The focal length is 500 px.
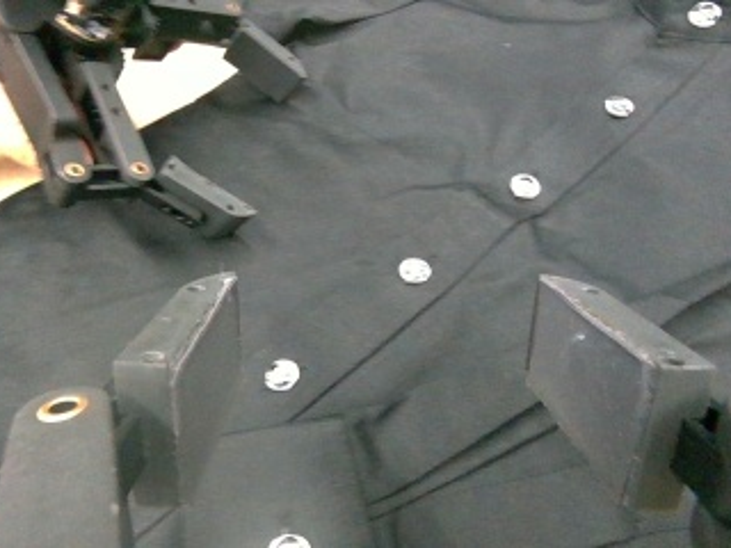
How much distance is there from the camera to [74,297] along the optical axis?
198 mm

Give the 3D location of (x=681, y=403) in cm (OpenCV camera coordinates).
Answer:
(4.4, 1.8, 7.1)

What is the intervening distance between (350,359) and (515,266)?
0.07 meters

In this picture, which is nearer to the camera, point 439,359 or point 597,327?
point 597,327

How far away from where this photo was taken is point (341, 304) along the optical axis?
188 mm

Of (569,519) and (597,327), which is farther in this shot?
(569,519)

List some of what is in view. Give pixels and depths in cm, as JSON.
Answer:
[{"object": "button placket", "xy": [414, 270], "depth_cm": 19.4}]

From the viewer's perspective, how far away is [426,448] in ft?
0.51

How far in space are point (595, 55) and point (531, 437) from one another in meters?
0.21

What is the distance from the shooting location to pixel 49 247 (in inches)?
8.45

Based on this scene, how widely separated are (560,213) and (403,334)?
0.281ft

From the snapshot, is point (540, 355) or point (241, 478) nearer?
point (540, 355)

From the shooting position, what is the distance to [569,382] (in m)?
0.09

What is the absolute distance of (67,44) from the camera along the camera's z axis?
178 mm

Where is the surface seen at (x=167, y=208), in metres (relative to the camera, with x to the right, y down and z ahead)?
(-0.078, -0.026, 0.191)

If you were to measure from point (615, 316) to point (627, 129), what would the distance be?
18.2 centimetres

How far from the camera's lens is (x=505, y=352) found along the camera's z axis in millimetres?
172

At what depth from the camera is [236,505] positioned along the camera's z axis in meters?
0.14
